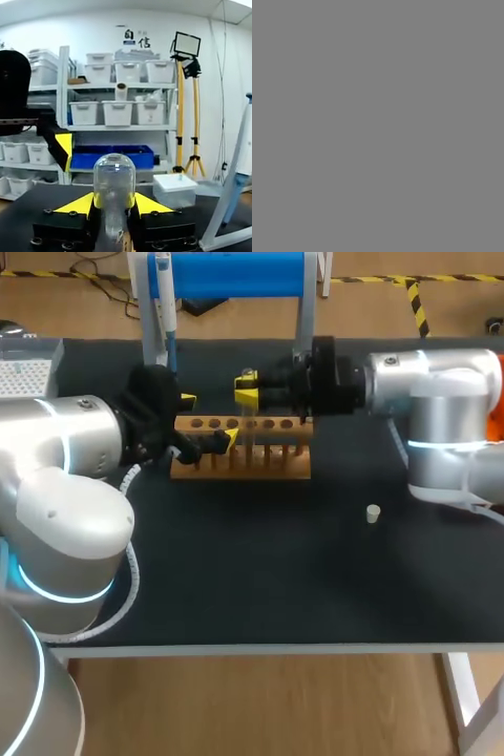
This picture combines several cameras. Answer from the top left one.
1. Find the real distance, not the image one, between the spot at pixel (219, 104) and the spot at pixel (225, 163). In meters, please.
0.81 meters
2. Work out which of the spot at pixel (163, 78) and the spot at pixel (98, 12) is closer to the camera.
the spot at pixel (163, 78)
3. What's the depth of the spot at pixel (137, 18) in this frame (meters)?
2.31 meters
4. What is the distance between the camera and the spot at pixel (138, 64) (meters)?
1.82 meters
